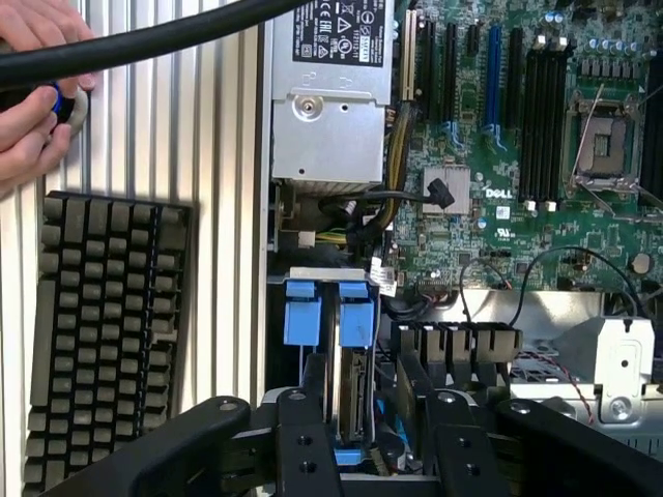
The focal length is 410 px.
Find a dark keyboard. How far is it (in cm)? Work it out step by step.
Position in the image: (114, 254)
Opposite edges: (34, 342), (175, 355)
Apparent size = sqrt((175 - 34)^2 + (355 - 342)^2) = 142 px
Physical size ≈ 12.2 cm
Depth = focal length * physical size / apparent size = 410 * 12.2 / 142 = 35.2 cm
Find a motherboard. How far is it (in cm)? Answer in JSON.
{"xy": [540, 103], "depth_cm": 38.5}
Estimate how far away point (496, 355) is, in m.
0.323
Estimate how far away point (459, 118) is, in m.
0.384
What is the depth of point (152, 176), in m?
0.387
